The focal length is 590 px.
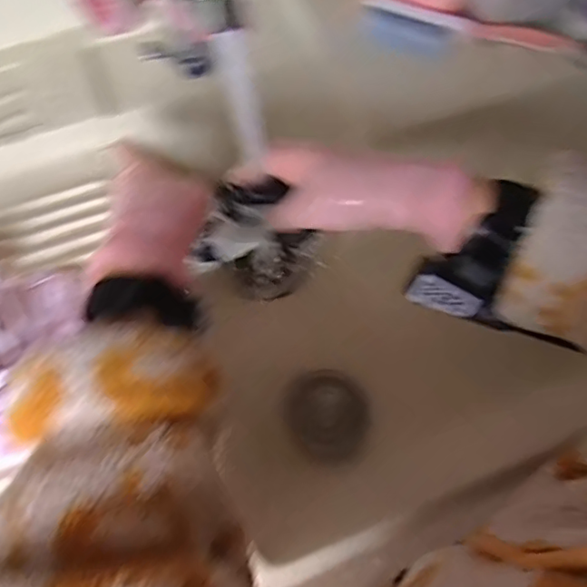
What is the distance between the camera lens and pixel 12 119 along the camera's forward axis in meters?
0.532

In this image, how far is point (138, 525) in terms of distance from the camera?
26.3cm

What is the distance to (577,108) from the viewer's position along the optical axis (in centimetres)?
52.1

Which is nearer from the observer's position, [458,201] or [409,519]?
[458,201]

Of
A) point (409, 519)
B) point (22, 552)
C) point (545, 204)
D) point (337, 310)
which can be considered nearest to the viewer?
point (22, 552)

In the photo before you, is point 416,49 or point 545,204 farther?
point 416,49

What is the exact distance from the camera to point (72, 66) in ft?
1.763

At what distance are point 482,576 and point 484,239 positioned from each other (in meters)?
0.187

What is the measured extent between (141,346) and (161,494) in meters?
0.068

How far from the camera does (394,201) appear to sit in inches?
14.37

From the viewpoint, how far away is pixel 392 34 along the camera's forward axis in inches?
19.94

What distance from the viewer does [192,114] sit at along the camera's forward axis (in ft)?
1.794

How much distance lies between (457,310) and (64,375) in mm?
250

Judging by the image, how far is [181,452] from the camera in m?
0.275

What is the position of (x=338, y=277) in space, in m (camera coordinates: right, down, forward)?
(0.052, -0.020, 0.681)

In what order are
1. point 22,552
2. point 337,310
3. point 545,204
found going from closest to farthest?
point 22,552
point 545,204
point 337,310

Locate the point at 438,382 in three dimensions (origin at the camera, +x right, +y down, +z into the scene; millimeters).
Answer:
(141, 85, 583)

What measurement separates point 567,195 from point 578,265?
0.039 meters

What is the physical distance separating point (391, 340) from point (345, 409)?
0.088m

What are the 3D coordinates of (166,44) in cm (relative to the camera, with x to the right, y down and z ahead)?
(-10.3, -20.1, 45.5)

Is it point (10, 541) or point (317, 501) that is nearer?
point (10, 541)

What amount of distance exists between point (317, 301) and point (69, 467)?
1.460 feet

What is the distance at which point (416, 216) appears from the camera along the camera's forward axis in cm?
36.5
